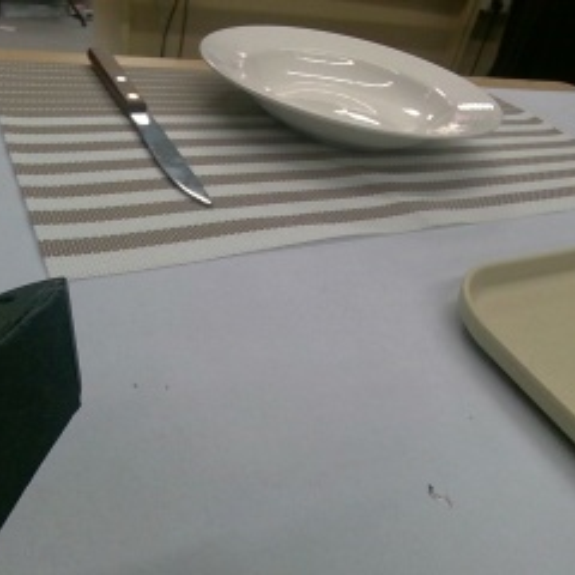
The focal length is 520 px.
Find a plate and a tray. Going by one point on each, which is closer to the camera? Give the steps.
Plate: pixel (346, 89), depth ≈ 40.9 cm
Tray: pixel (533, 298), depth ≈ 23.8 cm
Compare the depths: 23.8 < 40.9
Closer to the camera: tray
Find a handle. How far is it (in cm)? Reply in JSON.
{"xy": [111, 73], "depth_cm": 34.7}
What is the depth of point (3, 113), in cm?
29.2
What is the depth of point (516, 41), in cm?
152.6
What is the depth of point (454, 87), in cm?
39.7
